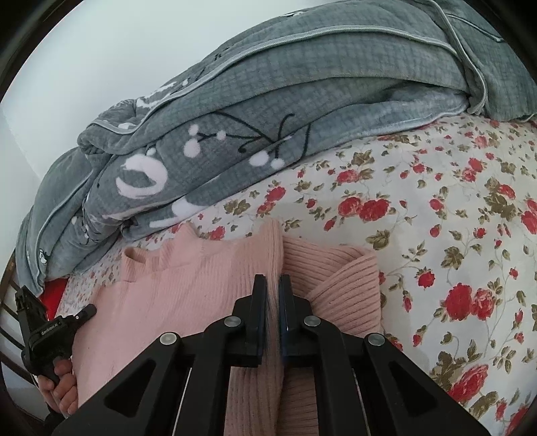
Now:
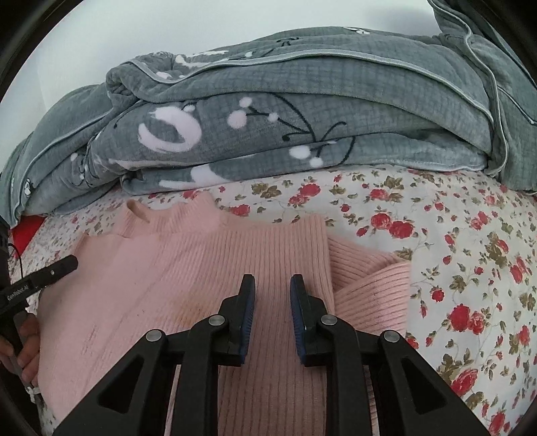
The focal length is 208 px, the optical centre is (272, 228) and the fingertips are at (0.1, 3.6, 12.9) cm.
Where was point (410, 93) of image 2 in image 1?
[347, 57]
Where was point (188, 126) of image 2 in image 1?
[154, 168]
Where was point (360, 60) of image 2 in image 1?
[283, 45]
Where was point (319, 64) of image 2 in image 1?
[244, 67]
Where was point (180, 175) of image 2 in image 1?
[164, 213]
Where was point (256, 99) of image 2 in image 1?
[201, 123]
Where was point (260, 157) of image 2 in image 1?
[225, 176]
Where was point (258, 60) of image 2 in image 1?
[193, 86]
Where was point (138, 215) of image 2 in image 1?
[136, 259]
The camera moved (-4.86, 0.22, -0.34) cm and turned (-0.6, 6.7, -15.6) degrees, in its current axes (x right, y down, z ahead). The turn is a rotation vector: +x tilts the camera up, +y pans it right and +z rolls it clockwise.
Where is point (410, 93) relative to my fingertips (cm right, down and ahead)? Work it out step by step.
In image 1: (347, 57)
Lens distortion: too large to triangulate
Depth: about 14.4 cm
Right of the camera: about 14.4 cm
Down from the camera: about -14.0 cm
From the fingertips = (right, down, depth) - fingertips = (14.4, -14.0, 14.4) - (0.1, 3.6, 12.9) = (14.3, -17.6, 1.5) cm
Would the fingertips close on that exact spot? no
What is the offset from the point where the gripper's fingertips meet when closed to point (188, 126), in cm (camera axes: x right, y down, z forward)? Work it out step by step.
In image 1: (154, 168)
Lens distortion: too large to triangulate
Depth: about 20.9 cm
Right of the camera: about -9.9 cm
Down from the camera: about -12.0 cm
From the fingertips = (right, down, depth) - fingertips = (-9.9, -12.0, 20.9) - (0.1, 3.6, 12.9) = (-10.0, -15.6, 8.0) cm
Would the fingertips close on that exact spot? no
